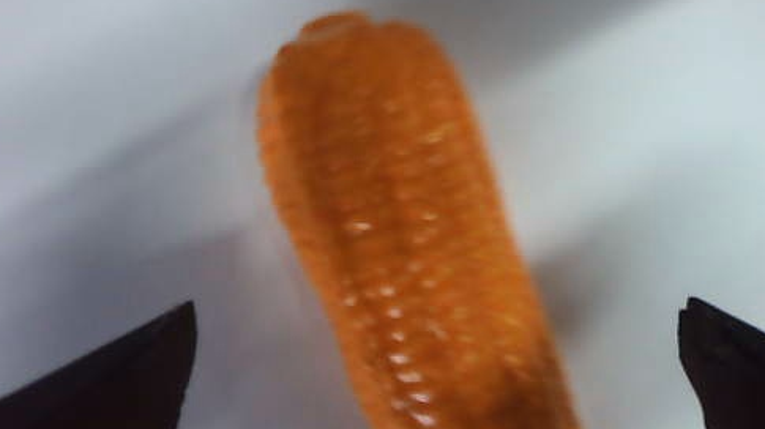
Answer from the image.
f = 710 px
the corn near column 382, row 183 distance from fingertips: 3 cm
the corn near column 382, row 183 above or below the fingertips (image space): above
